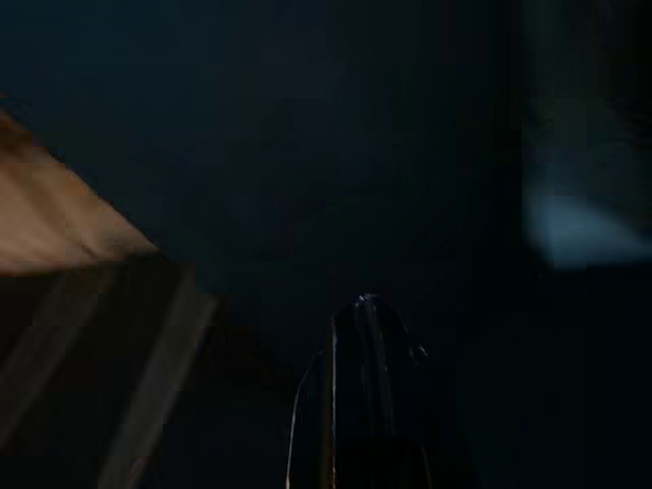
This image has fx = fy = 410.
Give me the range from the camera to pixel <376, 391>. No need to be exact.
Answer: Approx. 7 cm
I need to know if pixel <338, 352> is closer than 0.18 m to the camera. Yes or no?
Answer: Yes
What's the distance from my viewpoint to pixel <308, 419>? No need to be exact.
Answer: Approx. 7 cm
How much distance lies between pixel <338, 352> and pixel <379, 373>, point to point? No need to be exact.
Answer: Approx. 1 cm
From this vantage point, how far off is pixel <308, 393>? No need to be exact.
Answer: Approx. 8 cm
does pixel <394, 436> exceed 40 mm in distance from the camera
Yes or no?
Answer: Yes
